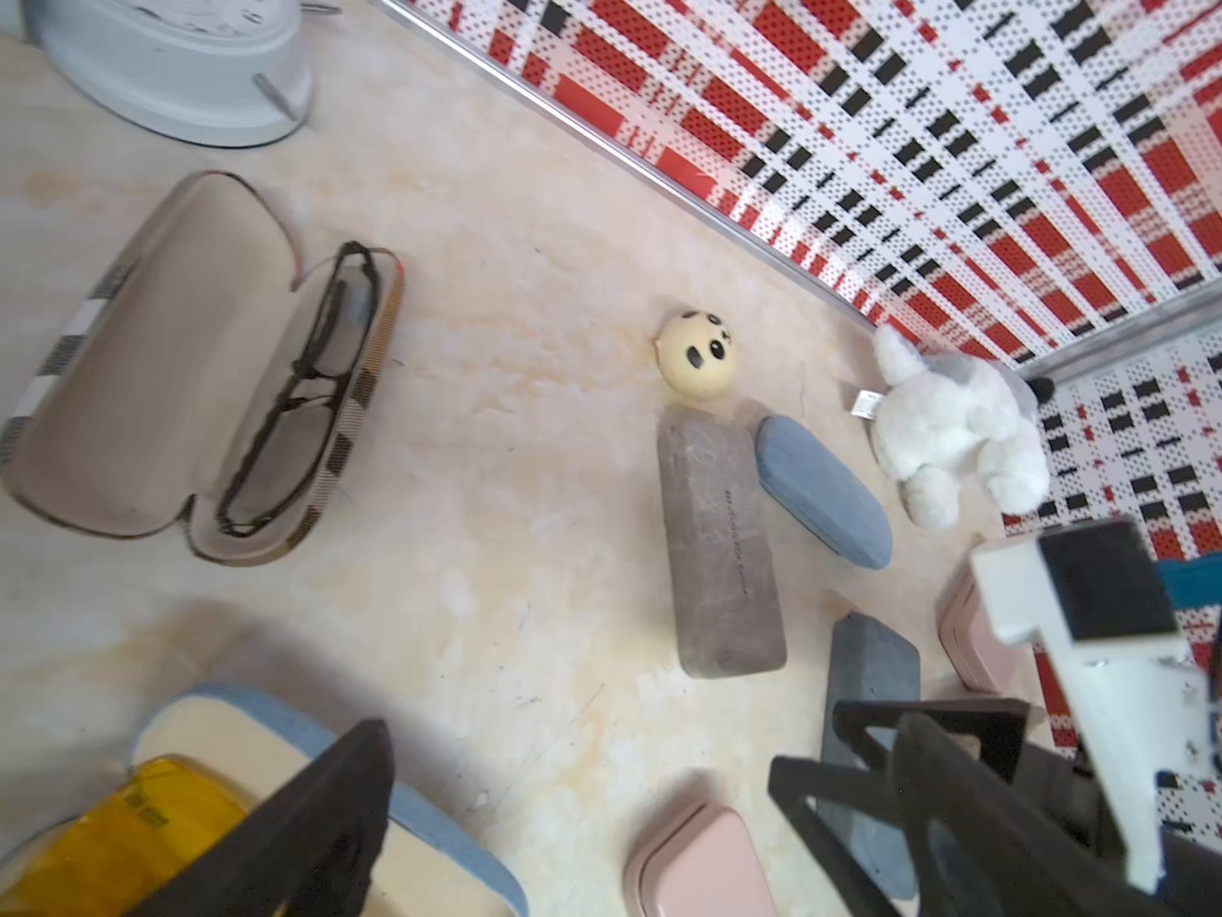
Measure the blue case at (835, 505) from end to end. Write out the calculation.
Actual size ≈ 15.8 cm
Edges: (757, 432), (891, 558)
Size in pixels = √((891 - 757)² + (558 - 432)²) = 184 px
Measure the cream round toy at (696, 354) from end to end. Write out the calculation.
Actual size ≈ 6.5 cm
Edges: (677, 316), (717, 396)
Size in pixels = √((717 - 677)² + (396 - 316)²) = 89 px
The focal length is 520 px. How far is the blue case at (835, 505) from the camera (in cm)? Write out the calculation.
Depth = focal length × actual size / size in pixels = 520 × 15.8 / 184 = 44.7 cm
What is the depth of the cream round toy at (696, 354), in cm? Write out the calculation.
Depth = focal length × actual size / size in pixels = 520 × 6.5 / 89 = 38.0 cm
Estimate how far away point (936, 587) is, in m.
0.518
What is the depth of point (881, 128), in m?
0.487
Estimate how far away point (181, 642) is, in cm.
21.0
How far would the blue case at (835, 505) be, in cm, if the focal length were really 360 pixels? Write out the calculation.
Depth = focal length × actual size / size in pixels = 360 × 15.8 / 184 = 30.9 cm
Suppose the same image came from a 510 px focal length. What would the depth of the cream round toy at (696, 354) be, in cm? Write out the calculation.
Depth = focal length × actual size / size in pixels = 510 × 6.5 / 89 = 37.2 cm
